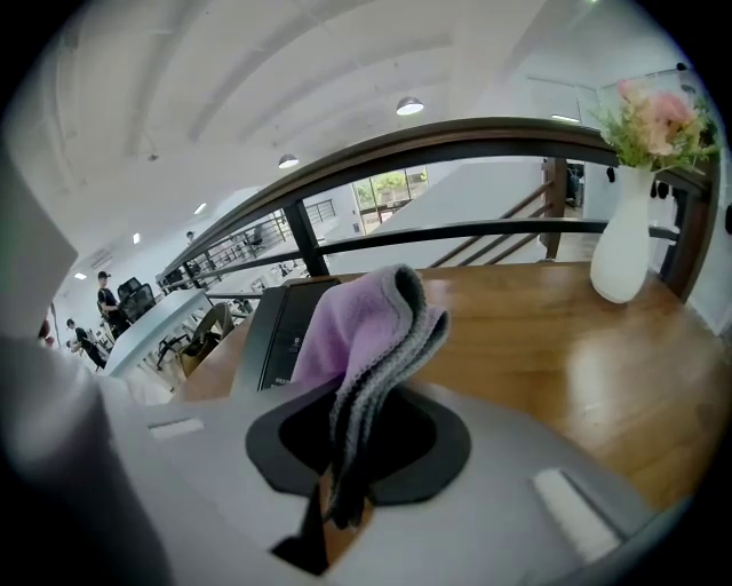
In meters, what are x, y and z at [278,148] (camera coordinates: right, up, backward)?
(-2.853, 4.814, -4.512)

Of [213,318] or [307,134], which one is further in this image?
[307,134]

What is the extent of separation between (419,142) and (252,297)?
4.263 ft

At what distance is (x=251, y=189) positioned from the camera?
15.938ft

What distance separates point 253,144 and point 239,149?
1.482 ft

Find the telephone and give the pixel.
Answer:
(275, 333)

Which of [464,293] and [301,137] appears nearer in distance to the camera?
[464,293]

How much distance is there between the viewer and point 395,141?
1.107ft

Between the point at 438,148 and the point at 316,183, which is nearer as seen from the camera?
the point at 438,148

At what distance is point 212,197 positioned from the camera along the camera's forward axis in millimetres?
4025

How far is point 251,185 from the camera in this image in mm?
4791

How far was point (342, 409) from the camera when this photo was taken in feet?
0.25

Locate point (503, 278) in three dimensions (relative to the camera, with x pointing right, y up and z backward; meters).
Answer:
(0.327, 0.031, -0.343)

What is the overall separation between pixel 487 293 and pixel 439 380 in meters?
0.22

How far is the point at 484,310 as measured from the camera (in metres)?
0.30

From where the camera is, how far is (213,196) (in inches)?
158.59

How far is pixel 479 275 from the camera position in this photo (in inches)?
15.09

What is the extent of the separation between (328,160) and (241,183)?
21.333 feet

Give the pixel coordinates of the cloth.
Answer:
(367, 333)
